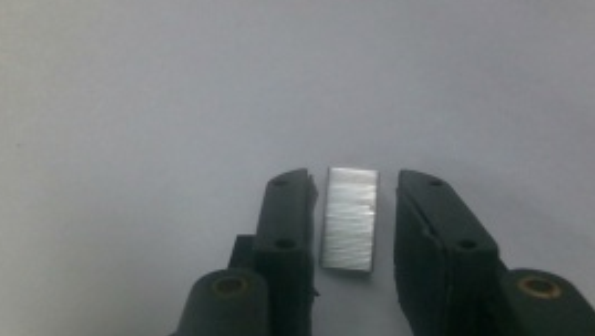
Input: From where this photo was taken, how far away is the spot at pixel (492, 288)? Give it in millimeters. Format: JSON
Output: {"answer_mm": 65}
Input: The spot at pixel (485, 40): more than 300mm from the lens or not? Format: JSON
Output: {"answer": false}
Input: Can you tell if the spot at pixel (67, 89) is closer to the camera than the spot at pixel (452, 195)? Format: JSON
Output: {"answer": false}
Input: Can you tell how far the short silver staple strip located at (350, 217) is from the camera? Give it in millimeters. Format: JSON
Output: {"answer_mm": 121}
